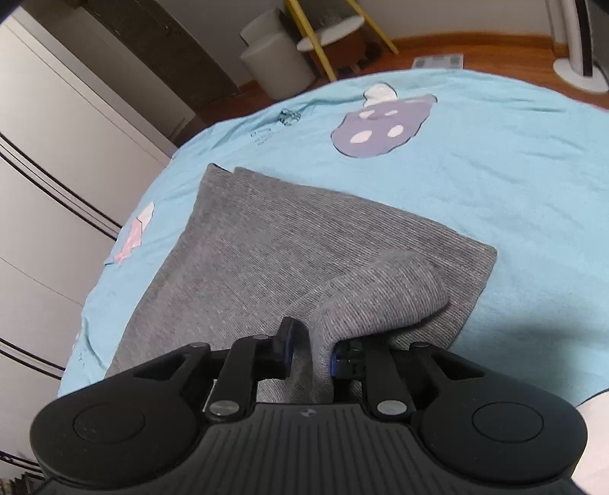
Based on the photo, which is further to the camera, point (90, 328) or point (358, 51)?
point (358, 51)

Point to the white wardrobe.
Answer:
[57, 144]

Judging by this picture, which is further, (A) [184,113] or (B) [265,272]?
(A) [184,113]

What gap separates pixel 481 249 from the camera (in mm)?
117

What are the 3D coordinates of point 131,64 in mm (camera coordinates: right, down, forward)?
(-1768, -1920, 1886)

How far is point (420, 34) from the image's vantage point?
101.3 cm

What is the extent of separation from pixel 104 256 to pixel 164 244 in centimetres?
106.5

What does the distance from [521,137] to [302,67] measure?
5.083 feet

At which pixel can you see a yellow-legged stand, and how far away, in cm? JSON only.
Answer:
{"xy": [327, 34], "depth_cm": 101.7}

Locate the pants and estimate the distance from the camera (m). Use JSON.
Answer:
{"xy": [266, 243], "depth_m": 0.197}

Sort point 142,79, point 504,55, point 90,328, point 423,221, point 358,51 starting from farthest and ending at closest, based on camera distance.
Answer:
point 142,79 → point 358,51 → point 504,55 → point 90,328 → point 423,221

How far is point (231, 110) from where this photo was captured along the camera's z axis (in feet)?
6.604

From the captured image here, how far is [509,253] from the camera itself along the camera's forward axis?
11.4 centimetres

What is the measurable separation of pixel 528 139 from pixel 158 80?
3190 millimetres

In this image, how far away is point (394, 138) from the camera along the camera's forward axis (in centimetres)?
18.6

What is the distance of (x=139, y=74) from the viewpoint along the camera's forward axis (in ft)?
6.577

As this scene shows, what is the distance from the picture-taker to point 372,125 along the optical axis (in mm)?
206

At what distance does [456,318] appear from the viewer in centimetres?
11.3

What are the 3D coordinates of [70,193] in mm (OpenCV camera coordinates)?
(-1028, -281, 869)

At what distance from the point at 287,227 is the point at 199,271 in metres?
0.092
